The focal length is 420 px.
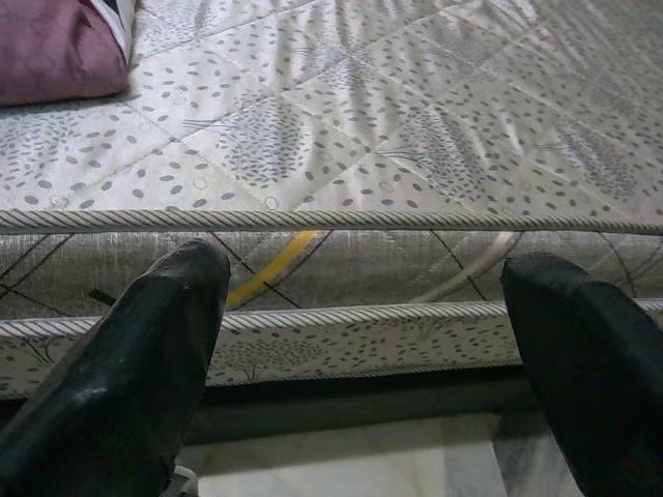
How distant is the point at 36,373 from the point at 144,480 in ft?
1.08

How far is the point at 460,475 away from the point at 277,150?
0.57 meters

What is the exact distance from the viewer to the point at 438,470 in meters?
0.62

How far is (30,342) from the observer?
280 mm

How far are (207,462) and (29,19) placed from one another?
0.52m

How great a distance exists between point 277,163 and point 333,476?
1.543 ft

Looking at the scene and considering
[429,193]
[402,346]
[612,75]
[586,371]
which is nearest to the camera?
[586,371]

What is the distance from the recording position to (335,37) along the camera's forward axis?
433 millimetres

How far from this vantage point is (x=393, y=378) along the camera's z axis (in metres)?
0.45

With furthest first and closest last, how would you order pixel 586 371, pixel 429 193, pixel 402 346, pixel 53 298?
pixel 402 346 > pixel 429 193 > pixel 53 298 > pixel 586 371

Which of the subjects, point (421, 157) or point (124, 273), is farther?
point (421, 157)

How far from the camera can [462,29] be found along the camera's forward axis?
50.5 cm

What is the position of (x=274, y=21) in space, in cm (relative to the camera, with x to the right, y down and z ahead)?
(-5.8, -22.8, 42.9)

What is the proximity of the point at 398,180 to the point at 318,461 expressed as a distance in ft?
1.47

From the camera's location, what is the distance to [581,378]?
0.233 ft

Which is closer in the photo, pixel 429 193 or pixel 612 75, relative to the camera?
pixel 429 193

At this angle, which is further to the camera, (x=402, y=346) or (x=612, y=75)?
(x=612, y=75)

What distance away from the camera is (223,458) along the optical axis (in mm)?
570

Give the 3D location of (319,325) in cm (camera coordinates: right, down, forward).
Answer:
(-0.9, 6.2, 32.6)

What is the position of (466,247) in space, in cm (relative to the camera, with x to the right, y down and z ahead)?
(9.8, 0.2, 30.6)

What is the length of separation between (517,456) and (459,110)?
55.5 cm

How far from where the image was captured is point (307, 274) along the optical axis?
11.24 inches

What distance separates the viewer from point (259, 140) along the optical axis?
316 millimetres
